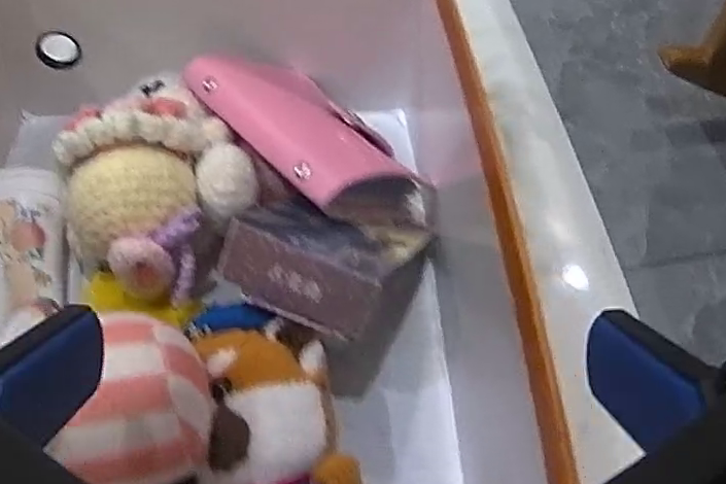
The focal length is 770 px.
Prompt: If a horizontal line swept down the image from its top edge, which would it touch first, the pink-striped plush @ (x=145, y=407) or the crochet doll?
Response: the crochet doll

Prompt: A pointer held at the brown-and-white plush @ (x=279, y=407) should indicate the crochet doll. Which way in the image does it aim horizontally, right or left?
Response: left

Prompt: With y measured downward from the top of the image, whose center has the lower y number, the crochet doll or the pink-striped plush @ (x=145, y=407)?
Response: the crochet doll

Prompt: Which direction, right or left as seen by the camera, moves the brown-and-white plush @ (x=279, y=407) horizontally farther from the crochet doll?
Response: right

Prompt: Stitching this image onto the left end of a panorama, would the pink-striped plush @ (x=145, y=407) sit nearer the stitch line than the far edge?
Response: no

